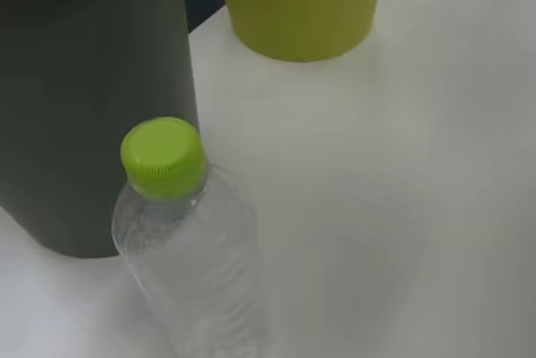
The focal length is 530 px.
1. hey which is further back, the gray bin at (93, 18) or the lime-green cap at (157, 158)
gray bin
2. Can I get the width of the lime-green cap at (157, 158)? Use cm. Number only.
2.9
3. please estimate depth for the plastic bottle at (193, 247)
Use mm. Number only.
228
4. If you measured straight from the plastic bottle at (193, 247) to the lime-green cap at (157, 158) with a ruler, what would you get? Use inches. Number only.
1.8
